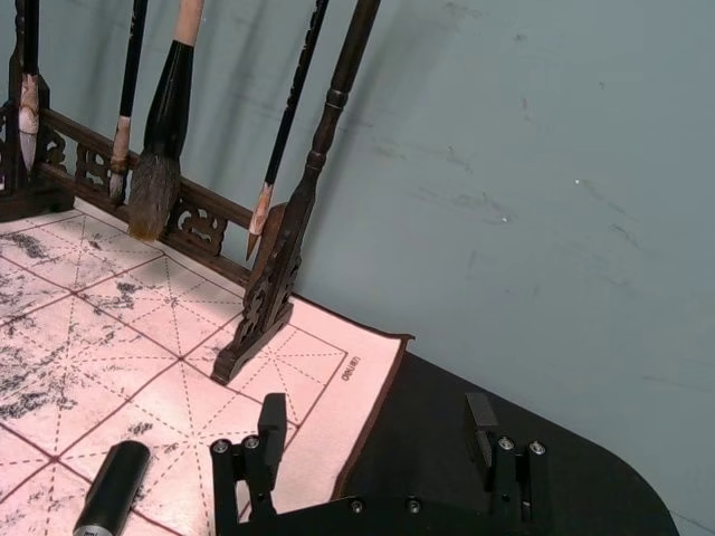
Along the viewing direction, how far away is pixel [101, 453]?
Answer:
23.8 cm
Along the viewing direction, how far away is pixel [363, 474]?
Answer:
27.9 cm
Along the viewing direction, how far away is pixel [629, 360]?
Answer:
38.4 cm
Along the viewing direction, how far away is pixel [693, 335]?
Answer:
36.3 cm
